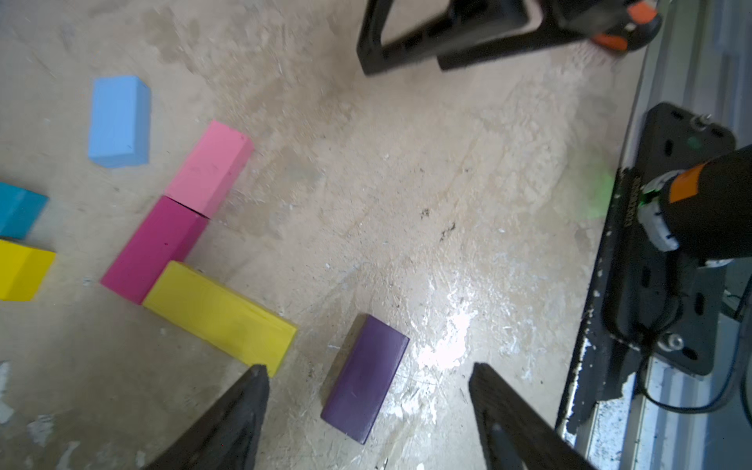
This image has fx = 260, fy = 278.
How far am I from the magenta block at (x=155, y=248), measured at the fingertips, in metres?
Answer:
0.158 metres from the fingertips.
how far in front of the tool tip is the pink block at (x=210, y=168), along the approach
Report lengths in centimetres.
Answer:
Roughly 11.6 centimetres.
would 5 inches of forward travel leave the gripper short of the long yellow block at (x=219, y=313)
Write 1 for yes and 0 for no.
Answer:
0
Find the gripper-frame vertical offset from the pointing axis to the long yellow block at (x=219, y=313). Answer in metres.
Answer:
Go 0.025 metres down.
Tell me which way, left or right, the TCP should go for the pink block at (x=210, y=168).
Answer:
Left, no doubt.
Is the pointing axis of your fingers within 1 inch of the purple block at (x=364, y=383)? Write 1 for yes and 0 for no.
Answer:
0
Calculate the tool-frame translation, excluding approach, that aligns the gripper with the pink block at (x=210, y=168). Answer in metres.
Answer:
It's 0.111 metres left and 0.043 metres up.
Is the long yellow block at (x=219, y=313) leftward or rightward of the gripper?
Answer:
The answer is left.
